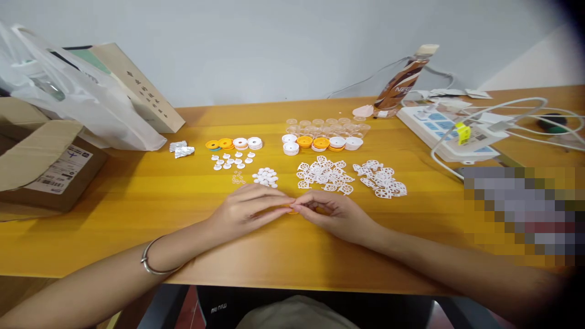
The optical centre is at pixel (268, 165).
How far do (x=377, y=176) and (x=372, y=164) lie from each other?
1.30 inches

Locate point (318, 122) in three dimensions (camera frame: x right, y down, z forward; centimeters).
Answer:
(12.1, -13.8, 34.8)

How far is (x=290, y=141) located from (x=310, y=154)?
62mm

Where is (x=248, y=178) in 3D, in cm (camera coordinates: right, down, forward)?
(-4.2, 3.7, 29.4)

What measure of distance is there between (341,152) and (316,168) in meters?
0.087

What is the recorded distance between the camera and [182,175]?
31.4 cm

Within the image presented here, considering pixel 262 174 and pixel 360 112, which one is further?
pixel 360 112

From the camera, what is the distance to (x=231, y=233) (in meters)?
0.171

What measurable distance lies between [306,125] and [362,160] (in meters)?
0.161

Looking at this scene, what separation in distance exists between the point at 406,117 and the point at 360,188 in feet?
0.996

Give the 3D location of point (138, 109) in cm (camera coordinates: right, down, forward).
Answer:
(-29.9, -17.0, 33.2)

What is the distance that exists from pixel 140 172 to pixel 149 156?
65 mm

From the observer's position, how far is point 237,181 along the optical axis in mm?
290

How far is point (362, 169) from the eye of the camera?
28.2 centimetres

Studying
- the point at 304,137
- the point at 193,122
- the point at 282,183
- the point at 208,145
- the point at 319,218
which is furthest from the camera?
the point at 193,122

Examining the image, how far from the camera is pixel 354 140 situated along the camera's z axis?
1.037 feet

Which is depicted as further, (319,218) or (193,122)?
(193,122)

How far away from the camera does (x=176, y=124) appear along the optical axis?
43.0 centimetres

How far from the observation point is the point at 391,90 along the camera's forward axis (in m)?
0.372

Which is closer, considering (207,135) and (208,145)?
(208,145)

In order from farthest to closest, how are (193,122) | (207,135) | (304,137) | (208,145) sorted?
(193,122) → (207,135) → (208,145) → (304,137)

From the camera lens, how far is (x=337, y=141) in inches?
12.55

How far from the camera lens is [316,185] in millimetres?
266
